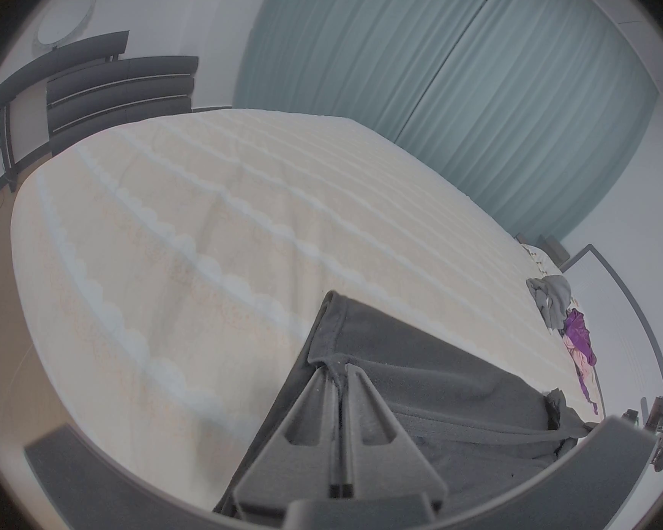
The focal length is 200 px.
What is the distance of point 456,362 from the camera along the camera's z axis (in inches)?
6.54

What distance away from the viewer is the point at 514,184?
1.02 metres

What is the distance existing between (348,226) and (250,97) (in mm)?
2133

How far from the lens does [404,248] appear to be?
27.2 cm

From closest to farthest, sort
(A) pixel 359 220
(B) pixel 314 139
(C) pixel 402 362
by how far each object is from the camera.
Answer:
1. (C) pixel 402 362
2. (A) pixel 359 220
3. (B) pixel 314 139

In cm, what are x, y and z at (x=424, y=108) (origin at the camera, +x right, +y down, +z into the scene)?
(60.6, -105.1, 101.4)

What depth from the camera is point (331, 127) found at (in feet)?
2.10

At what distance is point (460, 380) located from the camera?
5.98 inches

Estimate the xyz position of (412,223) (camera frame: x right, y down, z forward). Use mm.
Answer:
(148, -78, 342)

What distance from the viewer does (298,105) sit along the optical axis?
1.36m

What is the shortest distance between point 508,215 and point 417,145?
911mm

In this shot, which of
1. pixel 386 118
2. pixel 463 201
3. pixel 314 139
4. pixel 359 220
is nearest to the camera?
pixel 359 220

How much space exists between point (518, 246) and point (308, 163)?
1373 mm

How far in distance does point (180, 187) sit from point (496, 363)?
0.45 m

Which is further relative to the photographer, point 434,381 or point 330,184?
point 330,184

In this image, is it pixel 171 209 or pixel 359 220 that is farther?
pixel 359 220

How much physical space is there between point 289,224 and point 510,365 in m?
0.37

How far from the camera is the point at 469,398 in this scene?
0.465 ft

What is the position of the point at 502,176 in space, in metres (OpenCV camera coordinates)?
(1.208, -0.642, 1.030)

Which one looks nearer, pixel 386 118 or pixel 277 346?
pixel 277 346

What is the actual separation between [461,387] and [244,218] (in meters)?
0.27

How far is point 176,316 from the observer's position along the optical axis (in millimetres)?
109

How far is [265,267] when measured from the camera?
0.16 m
